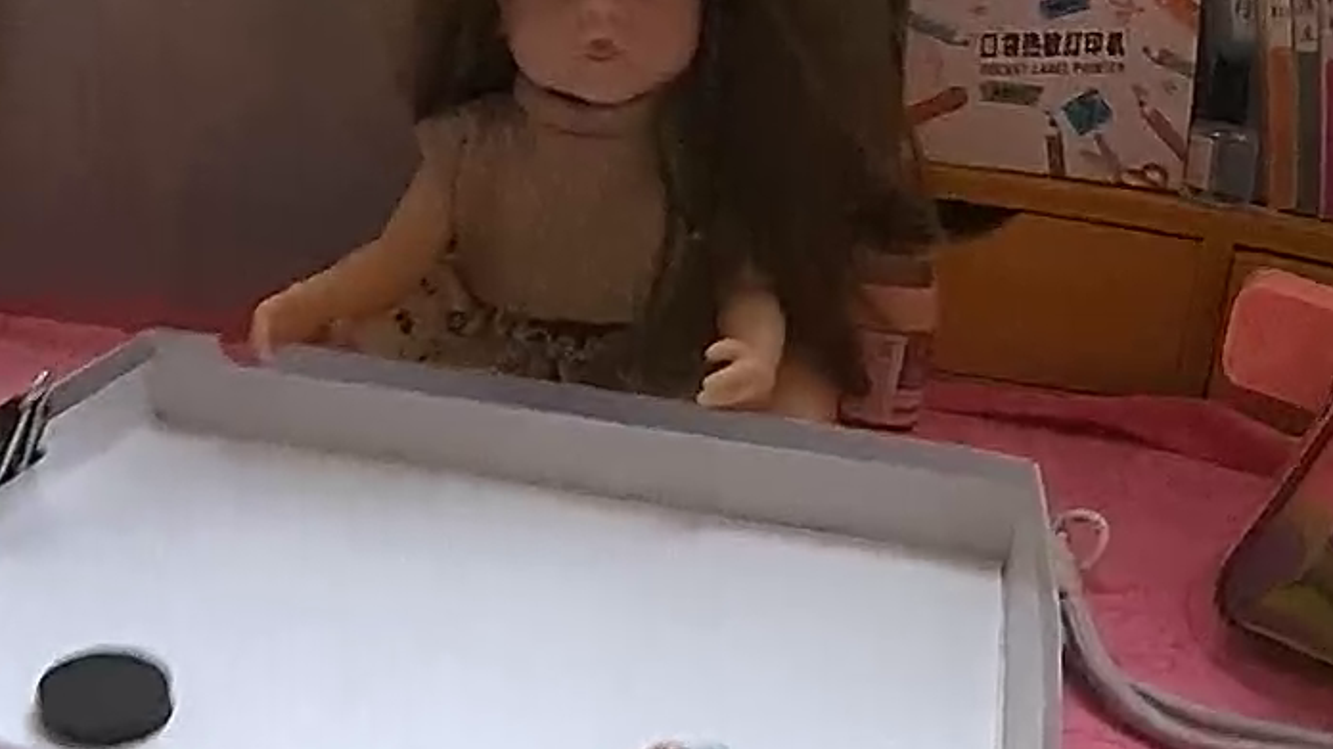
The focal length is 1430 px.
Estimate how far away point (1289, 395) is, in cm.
39.0
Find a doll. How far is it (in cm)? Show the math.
Pixel: (667, 154)
Edge pixels: (414, 58), (853, 264)
Apparent size = sqrt((853 - 414)^2 + (264 - 58)^2) = 485 px
True size ≈ 17.3 cm
Distance = focal length * true size / apparent size = 1430 * 17.3 / 485 = 51.0 cm
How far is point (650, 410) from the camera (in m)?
0.45
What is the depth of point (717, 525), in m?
0.44
